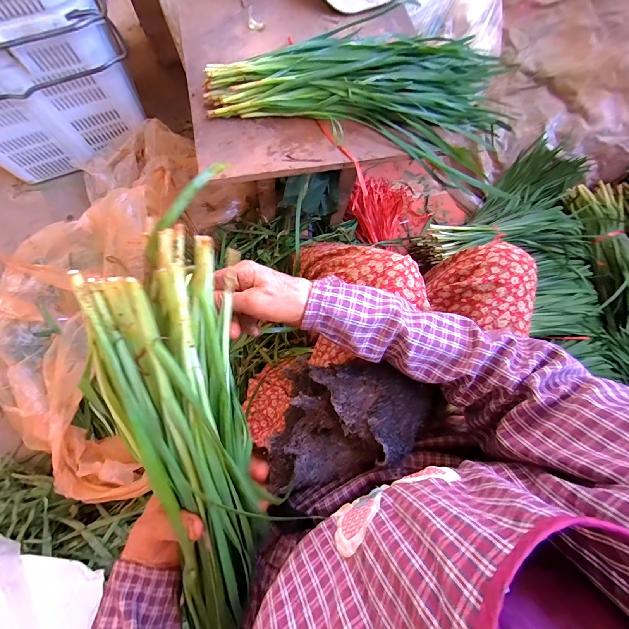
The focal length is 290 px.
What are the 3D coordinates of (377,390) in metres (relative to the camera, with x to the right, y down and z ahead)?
(0.072, 0.087, 0.329)

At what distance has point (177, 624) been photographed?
10.74 inches

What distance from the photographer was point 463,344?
0.916 ft

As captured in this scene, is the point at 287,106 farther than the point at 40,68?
No

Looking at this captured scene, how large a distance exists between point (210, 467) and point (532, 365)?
0.292 meters

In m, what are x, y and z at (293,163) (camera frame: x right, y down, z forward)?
(-0.033, -0.239, 0.456)

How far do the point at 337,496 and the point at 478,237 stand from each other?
2.205 ft

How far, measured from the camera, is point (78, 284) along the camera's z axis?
17.2 cm

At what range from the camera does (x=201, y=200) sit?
2.699 feet

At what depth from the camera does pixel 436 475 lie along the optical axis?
223 millimetres

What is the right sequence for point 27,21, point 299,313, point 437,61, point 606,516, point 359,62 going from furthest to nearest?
1. point 27,21
2. point 437,61
3. point 359,62
4. point 299,313
5. point 606,516

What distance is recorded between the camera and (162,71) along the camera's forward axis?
103.1cm

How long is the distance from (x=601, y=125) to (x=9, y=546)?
5.517ft

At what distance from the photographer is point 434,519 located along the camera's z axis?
16.0 cm

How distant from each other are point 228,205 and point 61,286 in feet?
1.380

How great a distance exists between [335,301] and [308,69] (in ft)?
1.333

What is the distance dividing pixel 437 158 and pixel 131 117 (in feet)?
2.791

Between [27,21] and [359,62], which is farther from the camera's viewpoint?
[27,21]

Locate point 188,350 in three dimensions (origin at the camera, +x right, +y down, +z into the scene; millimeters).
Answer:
(-87, 25, 200)

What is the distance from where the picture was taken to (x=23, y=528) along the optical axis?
1.694 ft

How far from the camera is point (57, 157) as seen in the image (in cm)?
83.7

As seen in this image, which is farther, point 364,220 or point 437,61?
point 364,220

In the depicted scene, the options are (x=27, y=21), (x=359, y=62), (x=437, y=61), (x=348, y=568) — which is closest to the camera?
(x=348, y=568)
